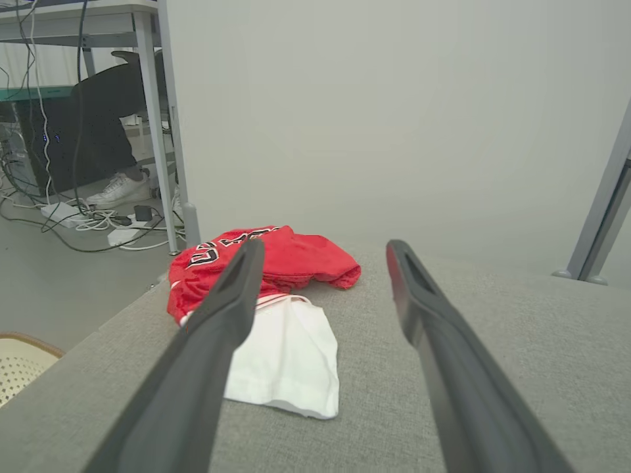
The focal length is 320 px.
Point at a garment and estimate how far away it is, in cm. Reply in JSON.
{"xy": [108, 92], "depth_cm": 128.3}
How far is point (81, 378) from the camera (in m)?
0.252
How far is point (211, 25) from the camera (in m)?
0.705
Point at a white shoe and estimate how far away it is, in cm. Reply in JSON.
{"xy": [126, 191], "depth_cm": 145.9}
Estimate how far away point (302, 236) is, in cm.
39.9
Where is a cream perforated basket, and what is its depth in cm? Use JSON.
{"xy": [3, 359], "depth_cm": 52.8}
